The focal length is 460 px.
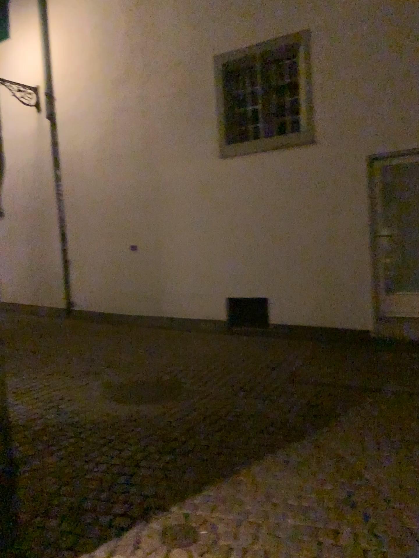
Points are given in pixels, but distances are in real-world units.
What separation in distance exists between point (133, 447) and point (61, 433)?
0.60 meters

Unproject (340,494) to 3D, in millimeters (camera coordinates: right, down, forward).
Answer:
(734, 1237, 2586)

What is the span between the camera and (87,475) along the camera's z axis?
9.34ft

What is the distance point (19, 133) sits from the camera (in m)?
2.71

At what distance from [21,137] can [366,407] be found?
10.5 feet

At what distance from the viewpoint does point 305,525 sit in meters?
2.33

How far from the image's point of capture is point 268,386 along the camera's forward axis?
4.41 m

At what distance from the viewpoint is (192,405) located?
4012 millimetres

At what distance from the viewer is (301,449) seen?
10.3 ft

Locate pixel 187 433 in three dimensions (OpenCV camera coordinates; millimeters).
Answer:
(-154, 1189, 3430)

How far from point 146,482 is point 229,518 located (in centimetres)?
61

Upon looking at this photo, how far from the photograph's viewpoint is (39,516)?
2.44 m

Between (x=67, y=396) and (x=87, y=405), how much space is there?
29 centimetres

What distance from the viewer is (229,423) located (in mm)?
3609

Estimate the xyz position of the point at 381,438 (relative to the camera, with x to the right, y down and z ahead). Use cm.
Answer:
(122, 116, 326)

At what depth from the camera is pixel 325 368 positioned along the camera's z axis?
4.70 meters
